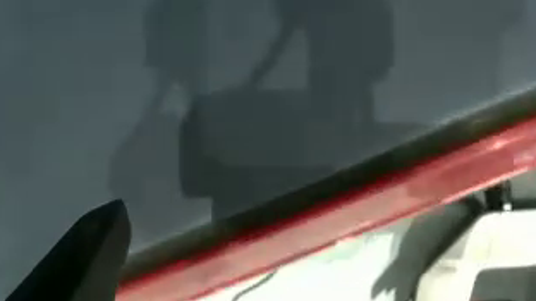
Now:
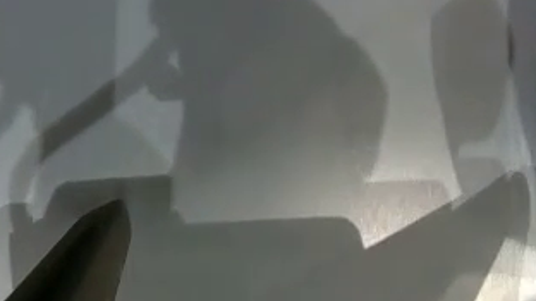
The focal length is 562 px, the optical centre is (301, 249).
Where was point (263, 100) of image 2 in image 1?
out of view
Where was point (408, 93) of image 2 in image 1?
out of view
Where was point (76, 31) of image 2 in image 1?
out of view
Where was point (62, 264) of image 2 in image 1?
on the gripper
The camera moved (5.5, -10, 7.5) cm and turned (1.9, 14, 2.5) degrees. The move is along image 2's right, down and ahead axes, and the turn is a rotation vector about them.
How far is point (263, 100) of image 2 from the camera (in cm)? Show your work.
Same point in image 1: out of view, so can't triangulate
Depth by eye ≈ 13.2 cm
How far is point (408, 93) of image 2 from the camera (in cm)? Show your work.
Same point in image 1: out of view, so can't triangulate
Depth by eye ≈ 13.7 cm
